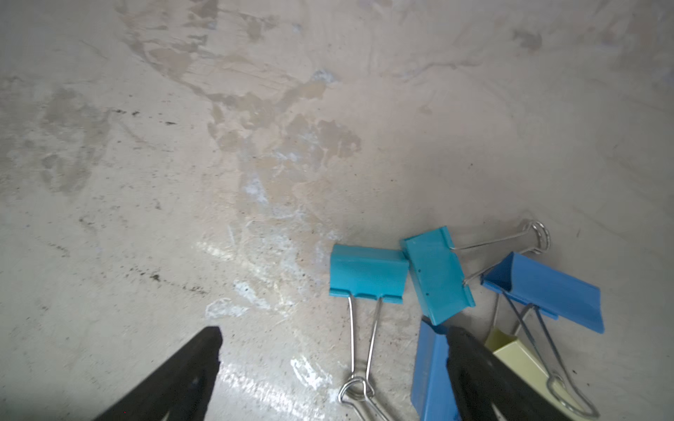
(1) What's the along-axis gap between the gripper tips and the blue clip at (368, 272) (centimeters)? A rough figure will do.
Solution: 6
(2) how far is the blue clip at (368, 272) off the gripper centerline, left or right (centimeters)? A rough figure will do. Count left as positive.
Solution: -2
